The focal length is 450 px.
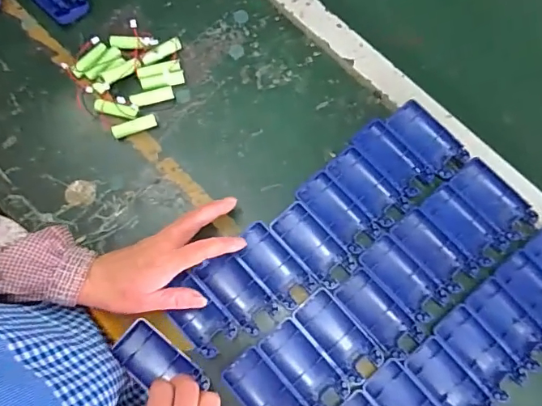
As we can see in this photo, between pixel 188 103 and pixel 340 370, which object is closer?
pixel 340 370

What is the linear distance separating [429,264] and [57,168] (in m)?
0.422

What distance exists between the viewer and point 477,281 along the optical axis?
474 mm

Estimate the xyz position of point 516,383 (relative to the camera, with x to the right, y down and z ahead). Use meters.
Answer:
(0.245, 0.181, 0.450)

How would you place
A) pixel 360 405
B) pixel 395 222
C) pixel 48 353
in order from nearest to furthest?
1. pixel 48 353
2. pixel 360 405
3. pixel 395 222

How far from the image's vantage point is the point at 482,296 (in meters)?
0.471

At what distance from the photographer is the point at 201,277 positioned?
46.9cm

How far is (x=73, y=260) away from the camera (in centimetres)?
41.7

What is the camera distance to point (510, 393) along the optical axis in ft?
1.468

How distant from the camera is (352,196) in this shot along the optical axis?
49.4cm

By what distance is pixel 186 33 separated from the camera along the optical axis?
55.6 centimetres

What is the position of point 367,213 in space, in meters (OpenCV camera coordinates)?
(0.105, 0.012, 0.488)

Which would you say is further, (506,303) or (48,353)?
(506,303)

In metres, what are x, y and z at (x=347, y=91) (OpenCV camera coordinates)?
(0.092, -0.133, 0.537)

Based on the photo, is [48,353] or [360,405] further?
[360,405]

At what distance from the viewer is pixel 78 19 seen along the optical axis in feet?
1.792

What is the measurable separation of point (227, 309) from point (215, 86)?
0.856ft

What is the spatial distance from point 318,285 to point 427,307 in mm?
114

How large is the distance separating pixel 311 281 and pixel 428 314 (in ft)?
0.408

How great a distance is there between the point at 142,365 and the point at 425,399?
27.7 cm

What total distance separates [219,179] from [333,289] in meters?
0.174

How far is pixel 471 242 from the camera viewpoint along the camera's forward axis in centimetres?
48.6

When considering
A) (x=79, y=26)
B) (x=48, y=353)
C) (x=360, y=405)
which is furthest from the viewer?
(x=79, y=26)
